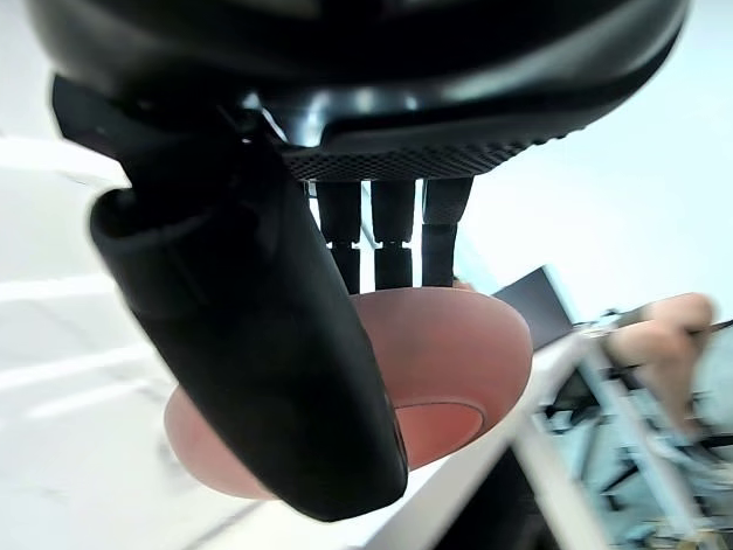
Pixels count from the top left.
Is the spot at (57,50) or is the spot at (346,251) the farther one from the camera? Reply in plain English.
The spot at (346,251), I'd say.

Tell me the distance from the viewpoint to the spot at (296,464). Reply in plain English.
I'd estimate 6.7cm.

Give the depth of the spot at (389,314) relative to the camera. Reply in plain English.
10.9cm.

Work out how far the spot at (408,326) is from the camera's viewpoint. Reply in plain English.
Roughly 11.0cm.

Depth of the spot at (441,306) from the viewer? Reply in plain English.
11.4cm.

The spot at (447,213) — depth? Reply in plain English.
It's 13.3cm away.

